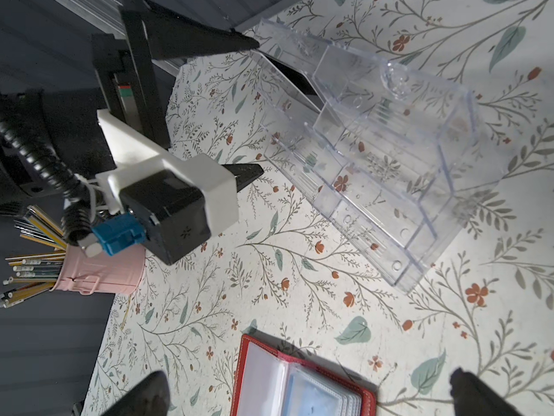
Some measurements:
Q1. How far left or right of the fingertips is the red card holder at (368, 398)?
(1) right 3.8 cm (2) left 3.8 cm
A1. (1) right 3.8 cm

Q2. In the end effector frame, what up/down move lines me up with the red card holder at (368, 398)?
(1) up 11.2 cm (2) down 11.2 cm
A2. (2) down 11.2 cm

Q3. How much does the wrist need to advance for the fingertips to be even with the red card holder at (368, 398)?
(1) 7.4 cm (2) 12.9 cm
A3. (1) 7.4 cm

